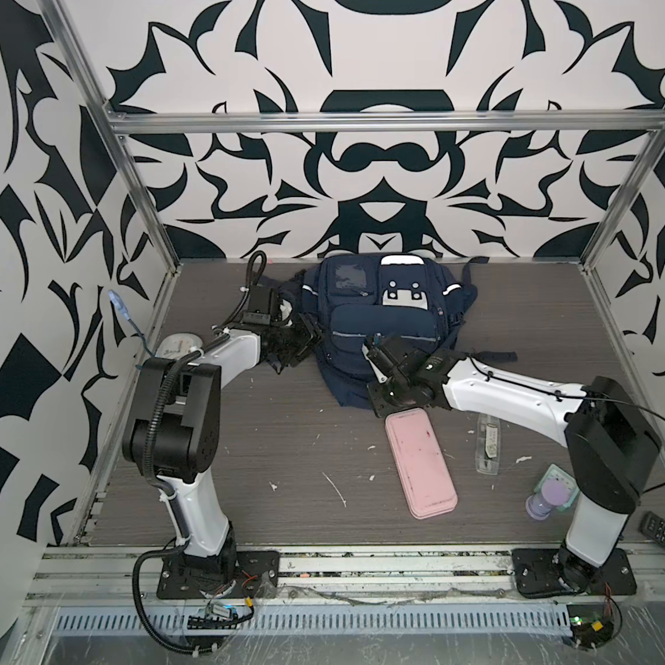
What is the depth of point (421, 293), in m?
1.109
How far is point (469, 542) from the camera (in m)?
0.796
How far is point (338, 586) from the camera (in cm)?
74.6
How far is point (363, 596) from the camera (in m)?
0.743
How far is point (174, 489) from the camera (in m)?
0.542
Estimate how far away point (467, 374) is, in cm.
60.8
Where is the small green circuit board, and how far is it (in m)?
(596, 632), 0.717 m
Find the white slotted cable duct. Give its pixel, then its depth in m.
(495, 617), 0.723 m
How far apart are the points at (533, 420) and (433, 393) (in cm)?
15.0
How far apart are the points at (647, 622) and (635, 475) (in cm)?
43.5
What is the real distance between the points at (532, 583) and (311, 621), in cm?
37.4
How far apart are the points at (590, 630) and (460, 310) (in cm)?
64.1
